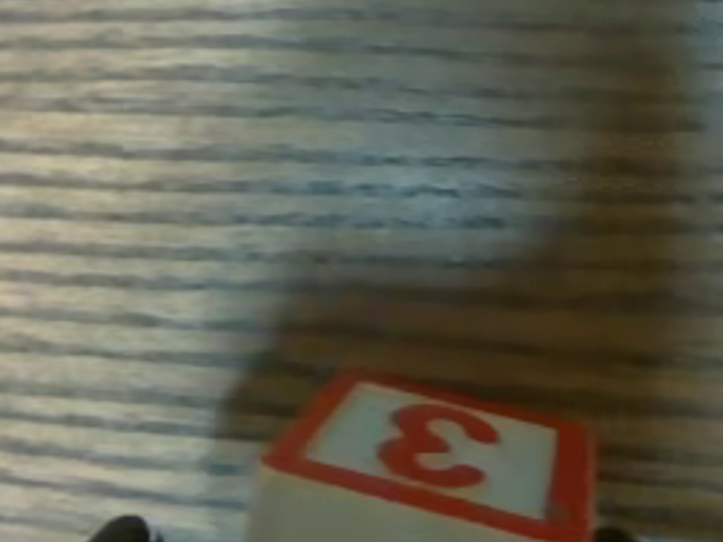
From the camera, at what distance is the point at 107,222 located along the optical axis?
0.12 metres

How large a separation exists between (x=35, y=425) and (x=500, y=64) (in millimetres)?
76

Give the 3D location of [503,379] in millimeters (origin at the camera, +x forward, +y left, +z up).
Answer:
(109, -17, -13)

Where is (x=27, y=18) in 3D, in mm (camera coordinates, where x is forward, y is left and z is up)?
(114, 41, 31)

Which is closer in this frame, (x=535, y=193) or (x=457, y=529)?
(x=457, y=529)

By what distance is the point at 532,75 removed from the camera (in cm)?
10.1

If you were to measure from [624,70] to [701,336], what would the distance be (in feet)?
0.10

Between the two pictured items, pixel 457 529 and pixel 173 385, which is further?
pixel 173 385

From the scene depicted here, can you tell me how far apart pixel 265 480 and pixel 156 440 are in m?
0.04

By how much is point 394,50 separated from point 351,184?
0.053ft

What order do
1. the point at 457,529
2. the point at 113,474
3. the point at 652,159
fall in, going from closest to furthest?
the point at 457,529, the point at 652,159, the point at 113,474

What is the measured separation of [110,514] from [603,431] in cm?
6.5

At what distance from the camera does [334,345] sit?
0.11 meters

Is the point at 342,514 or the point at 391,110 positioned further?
the point at 391,110

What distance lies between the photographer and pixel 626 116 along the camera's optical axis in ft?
0.33

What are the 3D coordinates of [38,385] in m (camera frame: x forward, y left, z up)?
(0.123, 0.042, -0.015)

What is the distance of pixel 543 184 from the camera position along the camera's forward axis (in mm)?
103

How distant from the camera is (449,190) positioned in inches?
4.17

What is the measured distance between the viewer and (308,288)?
0.368ft

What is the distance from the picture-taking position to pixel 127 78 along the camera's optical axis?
0.369ft

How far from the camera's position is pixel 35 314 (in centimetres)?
12.1

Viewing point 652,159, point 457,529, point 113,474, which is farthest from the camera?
point 113,474

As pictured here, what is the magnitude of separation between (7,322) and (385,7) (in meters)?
0.06
